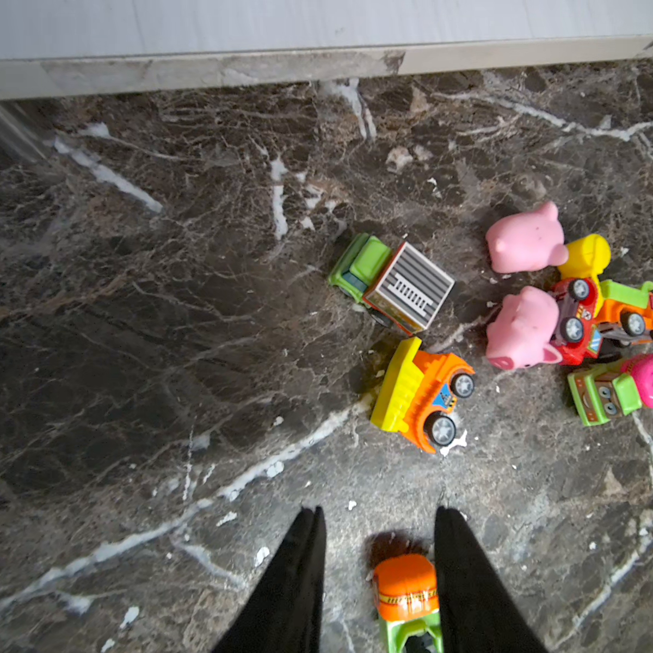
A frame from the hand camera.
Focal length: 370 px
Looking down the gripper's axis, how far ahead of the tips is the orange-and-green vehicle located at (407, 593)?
1.2 in

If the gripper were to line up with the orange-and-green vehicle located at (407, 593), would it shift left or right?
right

